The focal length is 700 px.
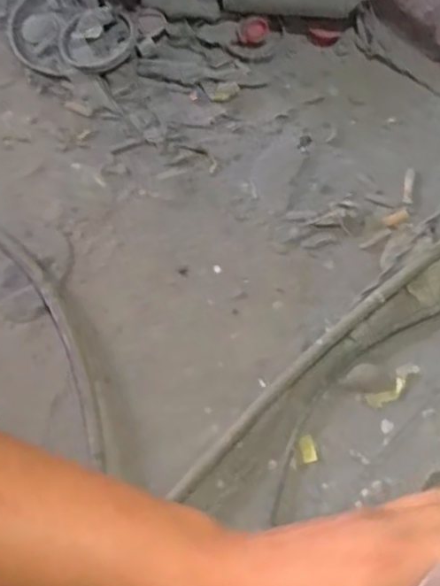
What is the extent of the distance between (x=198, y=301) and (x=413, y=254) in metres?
0.256

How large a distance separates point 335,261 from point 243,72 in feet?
0.925

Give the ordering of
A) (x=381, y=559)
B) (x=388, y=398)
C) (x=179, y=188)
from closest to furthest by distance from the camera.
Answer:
(x=381, y=559) < (x=388, y=398) < (x=179, y=188)

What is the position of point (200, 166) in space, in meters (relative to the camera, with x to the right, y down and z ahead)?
(-0.024, -0.158, 0.862)

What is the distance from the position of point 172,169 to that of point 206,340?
0.713 ft

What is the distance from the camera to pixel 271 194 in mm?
847

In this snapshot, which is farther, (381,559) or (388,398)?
(388,398)

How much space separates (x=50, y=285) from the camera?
0.802 meters

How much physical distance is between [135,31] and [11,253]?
331mm

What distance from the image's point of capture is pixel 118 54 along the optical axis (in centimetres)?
88.9

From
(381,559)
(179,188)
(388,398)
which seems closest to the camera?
(381,559)

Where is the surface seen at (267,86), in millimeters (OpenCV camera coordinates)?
(62, -269, 884)

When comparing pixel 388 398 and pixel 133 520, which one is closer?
pixel 133 520

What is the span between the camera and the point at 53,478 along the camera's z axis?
0.321m

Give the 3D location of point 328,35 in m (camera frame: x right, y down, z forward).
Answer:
(0.146, -0.345, 0.901)

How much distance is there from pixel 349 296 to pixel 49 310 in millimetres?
337

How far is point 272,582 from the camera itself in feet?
0.988

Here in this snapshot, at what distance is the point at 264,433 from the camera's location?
2.519 ft

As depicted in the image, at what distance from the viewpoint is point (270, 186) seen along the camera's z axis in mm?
849

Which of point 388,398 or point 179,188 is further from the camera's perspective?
point 179,188

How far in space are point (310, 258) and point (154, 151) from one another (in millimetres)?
236

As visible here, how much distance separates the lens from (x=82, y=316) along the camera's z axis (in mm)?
811

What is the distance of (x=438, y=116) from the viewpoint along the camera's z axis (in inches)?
34.56
